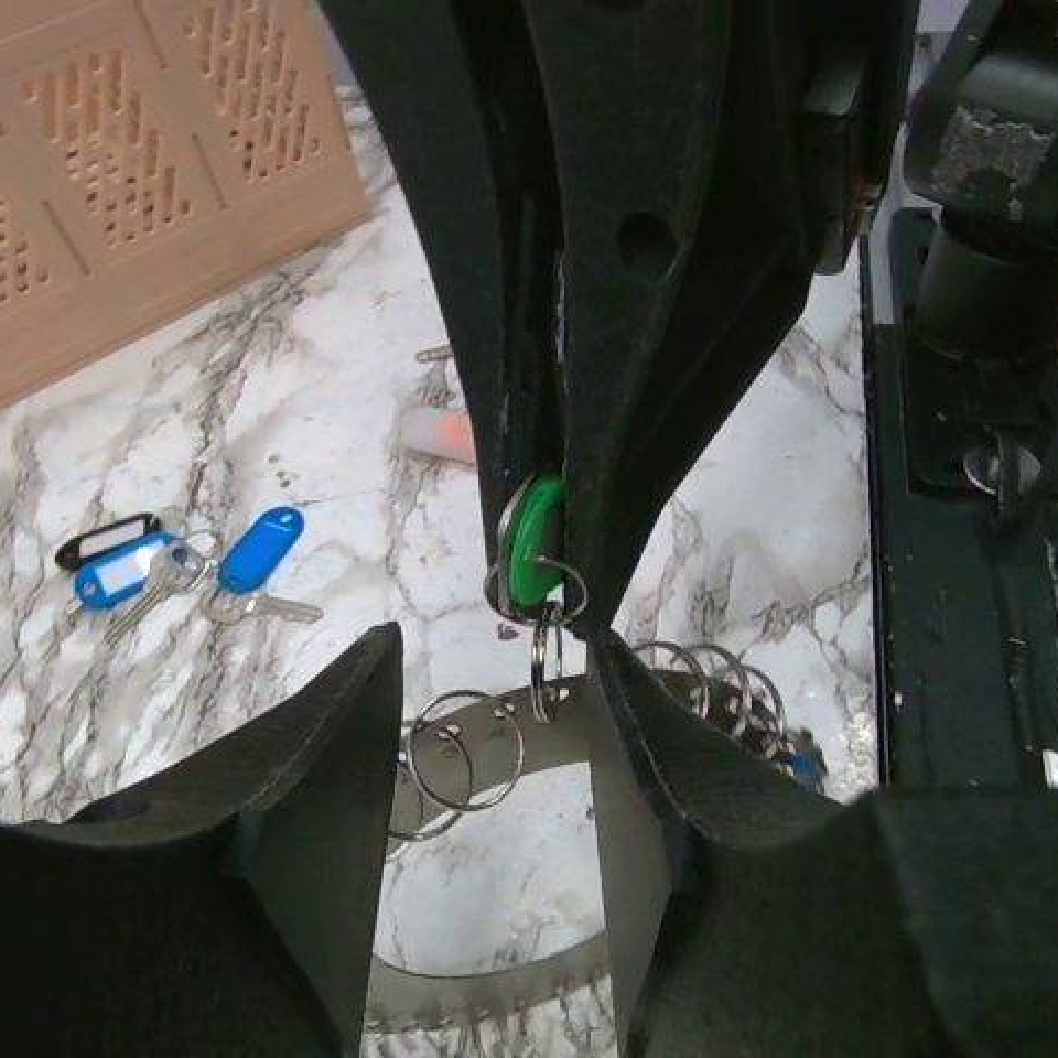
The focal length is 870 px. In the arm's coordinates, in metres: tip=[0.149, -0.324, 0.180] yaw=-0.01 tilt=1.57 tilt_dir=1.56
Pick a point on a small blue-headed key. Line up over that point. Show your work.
Small blue-headed key: pixel (267, 541)
Spot straight below the gripper: (578, 925)
Offset right in the image ≈ -0.130 m
Offset up in the image ≈ 0.163 m
Image right, in the arm's axes = (cos(yaw), sin(yaw)) = (cos(-0.01), sin(-0.01)) = (1.000, -0.010)
Image up, in the arm's axes = (-sin(yaw), cos(yaw)) = (0.010, 1.000)
Move = offset right * image right + offset up * image up = -0.130 * (1.000, -0.010) + 0.163 * (0.010, 1.000) = (-0.128, 0.164) m
Goal = tip + move = (0.149, -0.324) + (-0.128, 0.164) = (0.021, -0.160) m
Length of the move = sqrt((-0.128)^2 + 0.164^2) = 0.208 m
Already lined up (within 0.02 m)? 0.208 >= 0.02, so no
